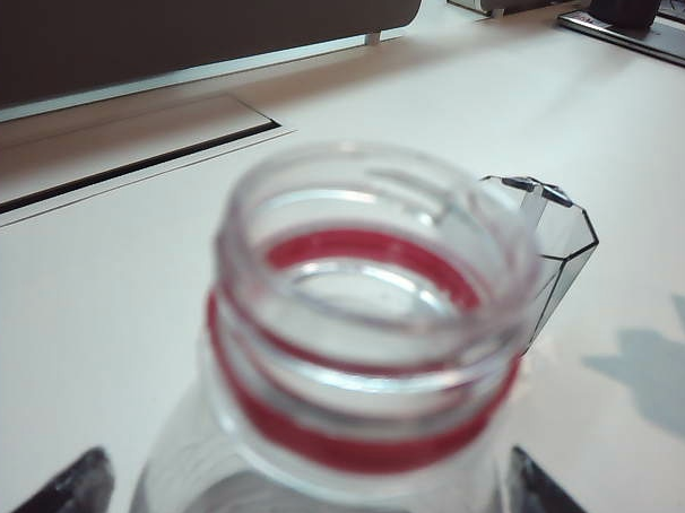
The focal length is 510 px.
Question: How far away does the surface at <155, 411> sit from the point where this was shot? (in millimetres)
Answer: Estimated at 282 millimetres.

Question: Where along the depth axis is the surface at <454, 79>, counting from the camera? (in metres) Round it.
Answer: That's 0.76 metres.

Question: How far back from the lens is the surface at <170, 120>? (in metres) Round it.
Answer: Roughly 0.55 metres.

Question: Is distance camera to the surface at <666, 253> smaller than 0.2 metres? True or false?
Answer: False

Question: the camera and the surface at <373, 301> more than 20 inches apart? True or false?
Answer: False

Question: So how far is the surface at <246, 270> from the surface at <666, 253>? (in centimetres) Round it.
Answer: 37 centimetres or so.

